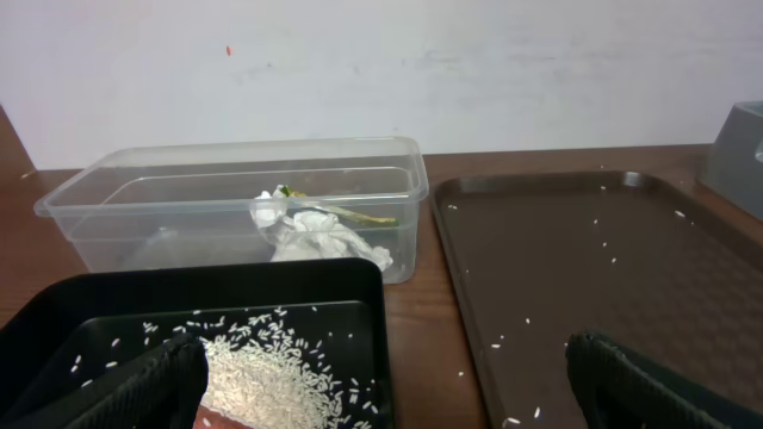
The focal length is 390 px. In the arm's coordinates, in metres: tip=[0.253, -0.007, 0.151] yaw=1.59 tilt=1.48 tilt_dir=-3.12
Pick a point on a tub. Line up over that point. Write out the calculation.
Tub: at (179, 204)
Going straight down, the gripper lands: below the image
Gap right in the image ≈ -0.159 m
Gap up in the image ≈ 0.195 m
Image right, in the arm's axes = (cos(yaw), sin(yaw)) = (cos(1.59), sin(1.59)) = (-0.019, 1.000)
Image up, in the arm's axes = (-sin(yaw), cos(yaw)) = (-1.000, -0.019)
Move = gap right × image right + gap up × image up = -0.159 × (-0.019, 1.000) + 0.195 × (-1.000, -0.019) = (-0.192, -0.163) m
New position = tip + move = (0.253, -0.007) + (-0.192, -0.163) = (0.061, -0.170) m
Length of the move = √((-0.192)² + (-0.163)²) = 0.252 m
Lined up before the move (within 0.02 m)? 0.252 ≥ 0.02, so no
